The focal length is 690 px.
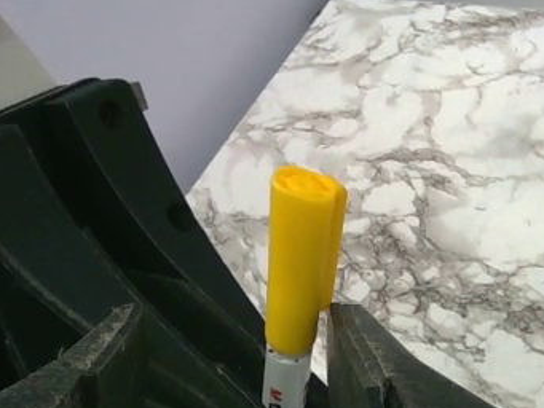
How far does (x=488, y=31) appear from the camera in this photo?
721 millimetres

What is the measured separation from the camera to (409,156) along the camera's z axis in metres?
0.68

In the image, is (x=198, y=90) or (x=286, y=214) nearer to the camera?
(x=286, y=214)

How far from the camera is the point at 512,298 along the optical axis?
0.54 metres

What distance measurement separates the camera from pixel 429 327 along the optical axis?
56.3 cm

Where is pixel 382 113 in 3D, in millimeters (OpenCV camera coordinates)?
(116, -95, 736)

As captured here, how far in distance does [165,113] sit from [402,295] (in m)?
0.39

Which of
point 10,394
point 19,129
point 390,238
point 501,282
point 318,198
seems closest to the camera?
point 10,394

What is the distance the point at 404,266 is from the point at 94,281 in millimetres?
477

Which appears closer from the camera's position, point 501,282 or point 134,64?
point 501,282

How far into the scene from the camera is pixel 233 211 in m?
0.78

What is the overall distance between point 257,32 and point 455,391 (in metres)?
0.85

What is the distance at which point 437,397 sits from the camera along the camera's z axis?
90mm

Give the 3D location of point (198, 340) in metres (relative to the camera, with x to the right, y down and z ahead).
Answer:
(-0.018, 0.034, 0.169)

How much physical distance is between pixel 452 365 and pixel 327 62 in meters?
0.43

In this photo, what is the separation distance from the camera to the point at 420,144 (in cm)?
68.3

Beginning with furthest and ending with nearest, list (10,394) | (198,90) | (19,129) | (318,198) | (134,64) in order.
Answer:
(198,90) > (134,64) > (19,129) > (318,198) > (10,394)

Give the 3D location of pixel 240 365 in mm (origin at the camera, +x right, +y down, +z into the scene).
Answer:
(-8, 39, 166)

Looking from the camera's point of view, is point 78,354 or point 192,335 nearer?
point 78,354

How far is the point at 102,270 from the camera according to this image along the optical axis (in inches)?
6.49

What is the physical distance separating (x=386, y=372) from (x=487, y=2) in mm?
727

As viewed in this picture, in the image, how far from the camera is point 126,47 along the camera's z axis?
78.9 cm

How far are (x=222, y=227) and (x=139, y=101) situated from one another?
56.9 cm
